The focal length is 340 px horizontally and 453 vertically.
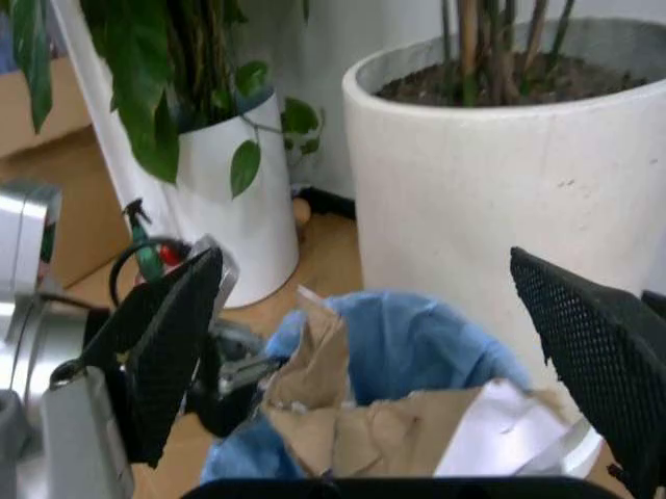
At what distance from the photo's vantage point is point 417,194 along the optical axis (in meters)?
0.351

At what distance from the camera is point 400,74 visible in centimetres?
58.8

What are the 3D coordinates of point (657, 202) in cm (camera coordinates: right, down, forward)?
(31.0, -3.7, 31.4)

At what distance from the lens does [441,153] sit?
0.318 metres

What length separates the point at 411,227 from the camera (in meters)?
0.372

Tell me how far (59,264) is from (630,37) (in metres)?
1.523

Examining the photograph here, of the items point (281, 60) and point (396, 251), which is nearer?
point (396, 251)

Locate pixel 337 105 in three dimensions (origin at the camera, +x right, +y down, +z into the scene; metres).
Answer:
(0.023, -0.364, 1.094)

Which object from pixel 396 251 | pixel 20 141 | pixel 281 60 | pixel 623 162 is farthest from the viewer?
pixel 281 60

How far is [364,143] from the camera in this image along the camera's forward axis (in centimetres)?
39.6

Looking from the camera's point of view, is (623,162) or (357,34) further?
(357,34)

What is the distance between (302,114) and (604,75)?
0.490 metres

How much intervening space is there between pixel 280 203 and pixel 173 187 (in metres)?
0.285

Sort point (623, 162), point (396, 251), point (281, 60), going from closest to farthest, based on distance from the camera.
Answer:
point (623, 162)
point (396, 251)
point (281, 60)

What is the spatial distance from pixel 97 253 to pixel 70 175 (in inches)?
9.65

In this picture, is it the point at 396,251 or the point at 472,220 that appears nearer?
the point at 472,220

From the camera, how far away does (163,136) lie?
2.243 feet

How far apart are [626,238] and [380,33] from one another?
2.452 feet

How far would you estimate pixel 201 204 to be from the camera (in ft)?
2.782

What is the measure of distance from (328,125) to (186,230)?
541 mm

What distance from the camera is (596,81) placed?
43.2cm

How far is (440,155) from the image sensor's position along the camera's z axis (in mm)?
320

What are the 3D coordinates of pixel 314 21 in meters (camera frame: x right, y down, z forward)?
(-0.050, -0.548, 1.044)
